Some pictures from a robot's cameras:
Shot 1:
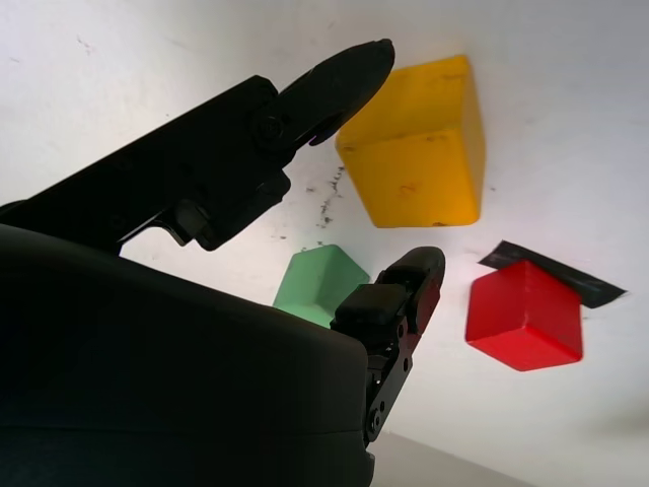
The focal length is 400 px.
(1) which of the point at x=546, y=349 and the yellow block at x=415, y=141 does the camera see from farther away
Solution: the point at x=546, y=349
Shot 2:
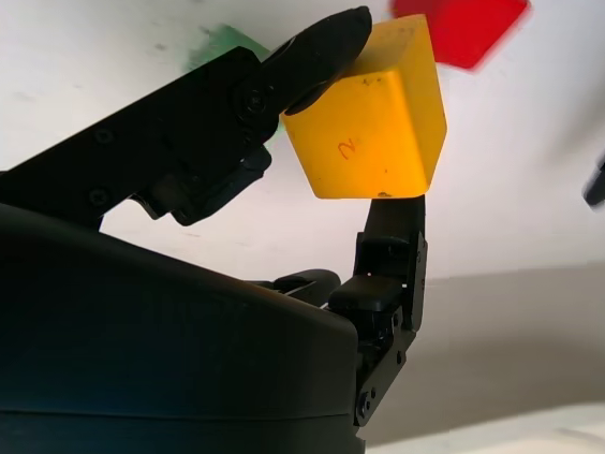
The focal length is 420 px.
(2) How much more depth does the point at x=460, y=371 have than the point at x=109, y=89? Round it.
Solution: 44 cm
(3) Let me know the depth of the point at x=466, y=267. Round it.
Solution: 73 cm
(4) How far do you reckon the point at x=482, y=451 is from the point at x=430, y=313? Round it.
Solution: 23 cm
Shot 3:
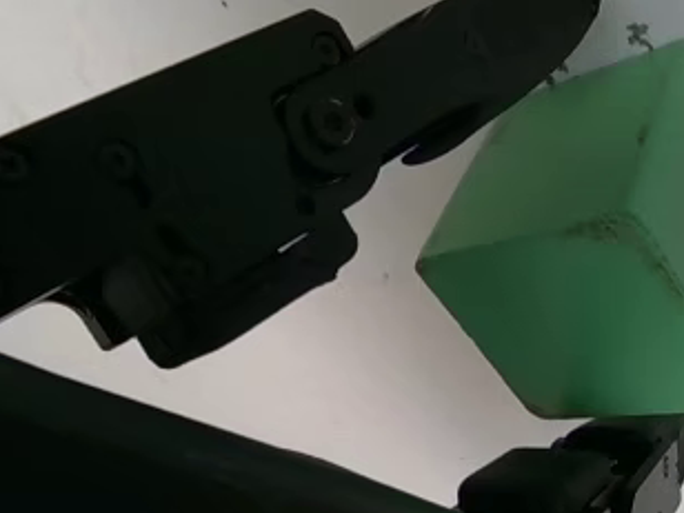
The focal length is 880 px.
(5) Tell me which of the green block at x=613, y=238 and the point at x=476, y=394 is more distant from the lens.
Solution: the point at x=476, y=394
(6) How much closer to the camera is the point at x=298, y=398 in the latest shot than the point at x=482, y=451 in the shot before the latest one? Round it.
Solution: 30 cm
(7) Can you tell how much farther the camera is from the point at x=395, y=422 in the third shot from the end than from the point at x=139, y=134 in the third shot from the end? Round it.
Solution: 41 cm
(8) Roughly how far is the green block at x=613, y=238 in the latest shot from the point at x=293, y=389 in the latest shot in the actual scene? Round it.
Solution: 22 cm
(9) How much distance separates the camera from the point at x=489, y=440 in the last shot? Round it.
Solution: 29 cm
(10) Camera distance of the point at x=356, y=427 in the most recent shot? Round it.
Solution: 33 cm
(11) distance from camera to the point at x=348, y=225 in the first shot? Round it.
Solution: 27 cm
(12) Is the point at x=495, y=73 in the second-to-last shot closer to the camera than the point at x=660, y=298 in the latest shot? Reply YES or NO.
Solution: NO
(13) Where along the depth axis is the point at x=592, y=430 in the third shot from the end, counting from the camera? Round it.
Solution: 44 cm
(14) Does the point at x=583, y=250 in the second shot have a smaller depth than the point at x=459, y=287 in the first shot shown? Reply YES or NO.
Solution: NO
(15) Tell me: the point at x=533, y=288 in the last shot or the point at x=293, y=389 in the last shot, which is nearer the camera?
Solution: the point at x=533, y=288 in the last shot
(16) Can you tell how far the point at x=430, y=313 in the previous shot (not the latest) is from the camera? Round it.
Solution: 75 cm
